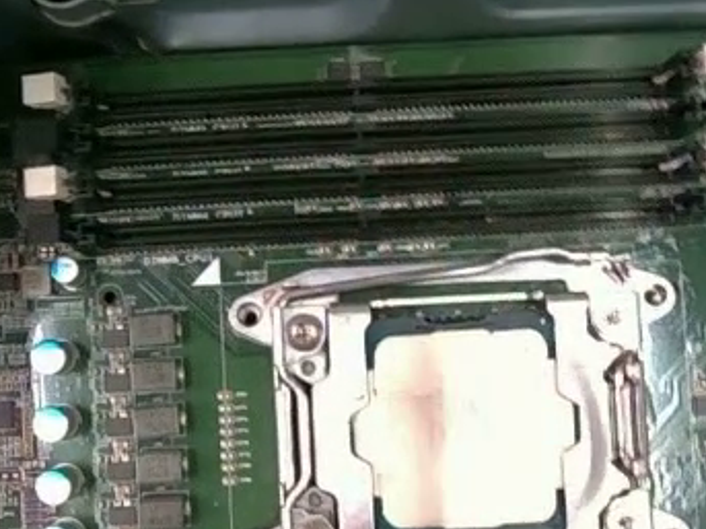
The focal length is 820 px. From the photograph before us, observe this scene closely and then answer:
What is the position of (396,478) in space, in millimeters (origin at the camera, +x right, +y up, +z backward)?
(10, -48, -179)

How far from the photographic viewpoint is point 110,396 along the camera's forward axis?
0.185 m

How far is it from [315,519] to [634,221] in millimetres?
101

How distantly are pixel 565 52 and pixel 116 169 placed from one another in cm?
10.9

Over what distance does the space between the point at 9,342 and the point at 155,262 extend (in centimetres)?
3.9

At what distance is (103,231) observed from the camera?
18.5cm

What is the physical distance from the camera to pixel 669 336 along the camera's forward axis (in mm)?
194

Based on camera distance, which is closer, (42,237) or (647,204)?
(42,237)

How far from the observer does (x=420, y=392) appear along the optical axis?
181 mm

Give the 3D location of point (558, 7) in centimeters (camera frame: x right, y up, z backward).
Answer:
(4.6, 5.8, -19.4)

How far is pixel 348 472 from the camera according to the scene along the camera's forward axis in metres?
0.179

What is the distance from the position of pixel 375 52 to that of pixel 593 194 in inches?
2.41

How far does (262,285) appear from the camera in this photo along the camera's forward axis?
191mm

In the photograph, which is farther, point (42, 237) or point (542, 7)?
point (542, 7)

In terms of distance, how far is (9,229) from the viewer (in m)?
0.189

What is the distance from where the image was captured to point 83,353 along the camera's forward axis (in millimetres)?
186
